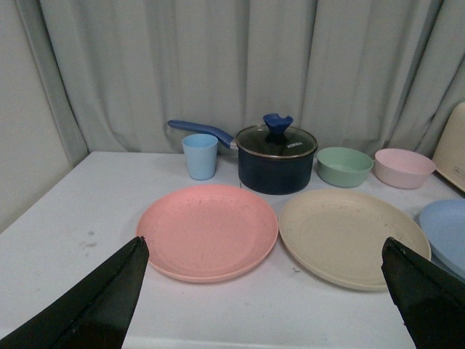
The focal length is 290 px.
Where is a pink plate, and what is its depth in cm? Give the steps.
Position in the image: (208, 230)
Edge pixels: (136, 233), (277, 233)
Span in the image = 277 - 136 = 141 px
True span: about 21.9 cm
Depth = focal length * true span / span in the image = 290 * 21.9 / 141 = 45.0 cm
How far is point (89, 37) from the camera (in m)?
0.583
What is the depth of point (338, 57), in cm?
57.1
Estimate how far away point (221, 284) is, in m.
0.399
